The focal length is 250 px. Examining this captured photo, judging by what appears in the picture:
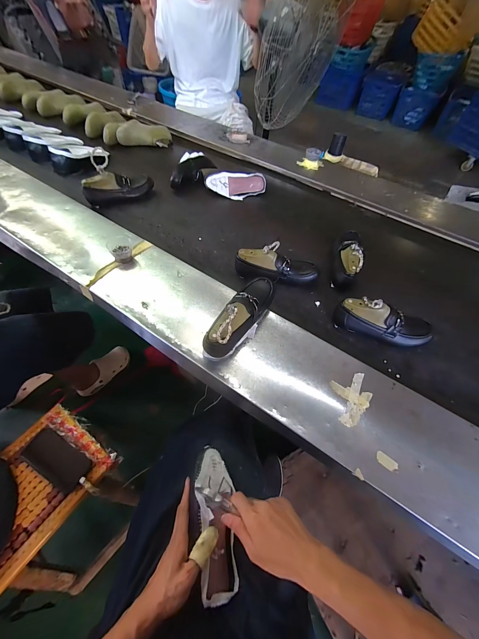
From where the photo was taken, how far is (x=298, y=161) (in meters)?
1.120

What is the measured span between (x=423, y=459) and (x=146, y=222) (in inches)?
38.37

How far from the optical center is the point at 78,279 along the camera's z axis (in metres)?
0.668

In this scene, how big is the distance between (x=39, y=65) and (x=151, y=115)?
1.143 meters

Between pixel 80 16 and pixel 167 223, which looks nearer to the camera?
pixel 167 223

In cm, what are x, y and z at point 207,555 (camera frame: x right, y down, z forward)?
(-5.2, 38.4, 41.3)

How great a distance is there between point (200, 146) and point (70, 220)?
71.7 cm

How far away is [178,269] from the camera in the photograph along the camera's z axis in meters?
0.711

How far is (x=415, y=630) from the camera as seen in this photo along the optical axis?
0.298 metres

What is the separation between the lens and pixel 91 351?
1.183m

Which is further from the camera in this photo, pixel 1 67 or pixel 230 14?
pixel 1 67

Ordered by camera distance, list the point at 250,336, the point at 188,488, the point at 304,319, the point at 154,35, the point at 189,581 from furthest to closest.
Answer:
the point at 154,35 → the point at 304,319 → the point at 250,336 → the point at 188,488 → the point at 189,581

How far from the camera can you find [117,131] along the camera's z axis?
44.39 inches

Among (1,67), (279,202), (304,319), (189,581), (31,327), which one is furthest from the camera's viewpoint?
(1,67)

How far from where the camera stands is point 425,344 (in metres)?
0.637

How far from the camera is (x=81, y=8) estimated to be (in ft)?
5.511

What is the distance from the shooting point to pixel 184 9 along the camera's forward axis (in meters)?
1.347

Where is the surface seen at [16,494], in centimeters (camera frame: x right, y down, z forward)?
(-52.8, 41.4, 59.7)

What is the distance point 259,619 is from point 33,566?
650mm

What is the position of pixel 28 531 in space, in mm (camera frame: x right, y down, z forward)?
(-466, 467, 558)

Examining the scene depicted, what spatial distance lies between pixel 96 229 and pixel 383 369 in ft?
2.950

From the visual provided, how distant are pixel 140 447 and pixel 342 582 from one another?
982 millimetres

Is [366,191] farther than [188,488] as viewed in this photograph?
Yes
